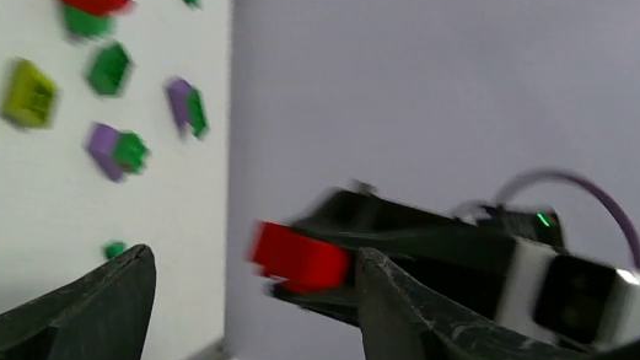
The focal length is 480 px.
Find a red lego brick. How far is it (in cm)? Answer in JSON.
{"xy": [311, 266], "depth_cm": 20.4}
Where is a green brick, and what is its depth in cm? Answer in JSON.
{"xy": [81, 25], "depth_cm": 43.8}
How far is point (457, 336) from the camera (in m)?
0.079
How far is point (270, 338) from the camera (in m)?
0.904
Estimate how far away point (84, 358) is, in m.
0.095
